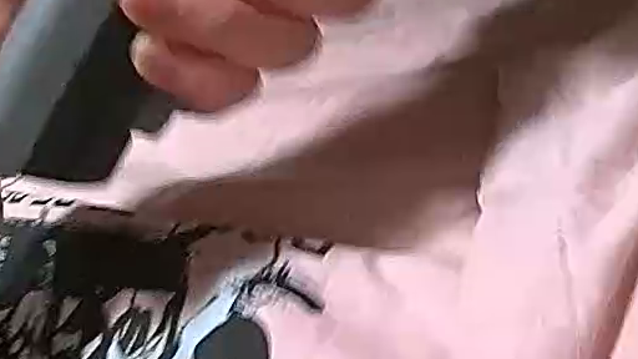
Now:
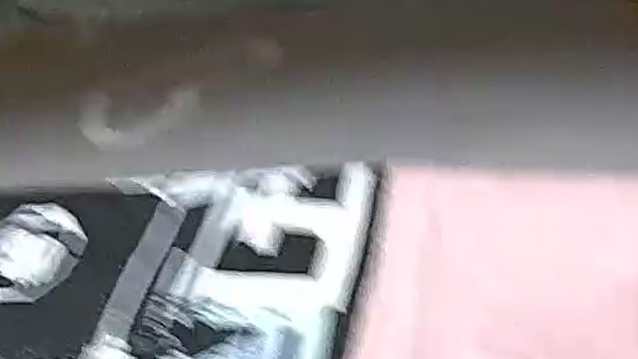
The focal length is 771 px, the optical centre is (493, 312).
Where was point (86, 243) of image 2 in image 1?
moved
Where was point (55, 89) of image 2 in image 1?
out of view
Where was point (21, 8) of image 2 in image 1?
out of view
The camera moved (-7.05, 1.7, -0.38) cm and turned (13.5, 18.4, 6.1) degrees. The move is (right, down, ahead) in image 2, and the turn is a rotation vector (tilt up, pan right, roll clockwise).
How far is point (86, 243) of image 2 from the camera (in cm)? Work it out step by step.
Match in image 1: it moved, so can't triangulate
Depth ~ 20.2 cm
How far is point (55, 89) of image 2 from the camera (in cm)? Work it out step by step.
Match in image 1: out of view, so can't triangulate
Depth ~ 41.8 cm
